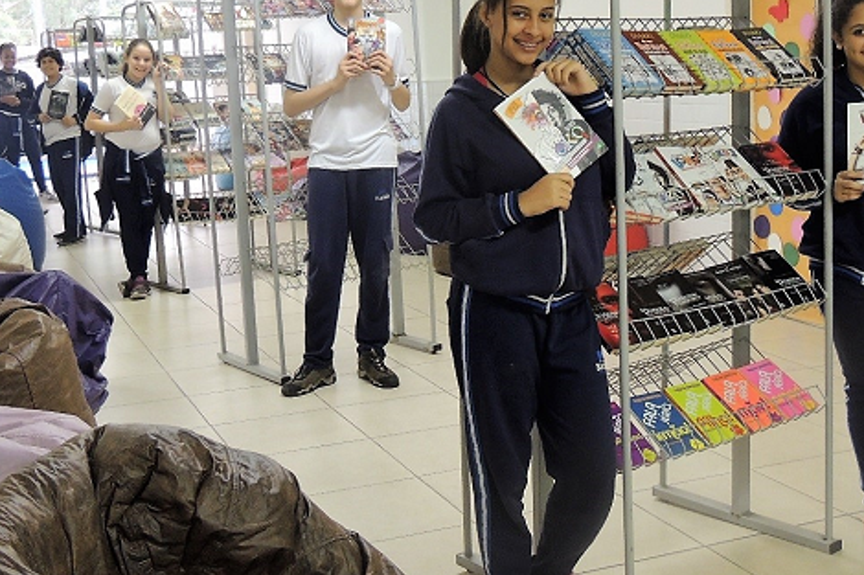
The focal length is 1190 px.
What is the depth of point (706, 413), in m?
3.115
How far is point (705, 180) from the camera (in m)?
2.992
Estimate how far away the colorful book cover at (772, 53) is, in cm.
314.8
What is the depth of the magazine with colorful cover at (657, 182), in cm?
287.9
